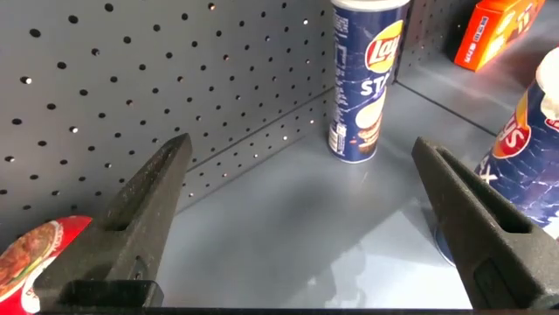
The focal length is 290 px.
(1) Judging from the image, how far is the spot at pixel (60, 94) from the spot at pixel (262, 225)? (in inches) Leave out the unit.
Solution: 9.0
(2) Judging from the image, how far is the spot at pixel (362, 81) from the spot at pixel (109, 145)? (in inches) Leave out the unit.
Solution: 9.8
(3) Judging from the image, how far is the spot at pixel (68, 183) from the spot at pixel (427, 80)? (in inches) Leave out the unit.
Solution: 20.5
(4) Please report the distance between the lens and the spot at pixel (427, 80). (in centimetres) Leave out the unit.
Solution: 48.6
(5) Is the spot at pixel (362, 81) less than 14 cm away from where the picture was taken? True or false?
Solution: false
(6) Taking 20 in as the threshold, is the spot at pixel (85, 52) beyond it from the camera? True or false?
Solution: false
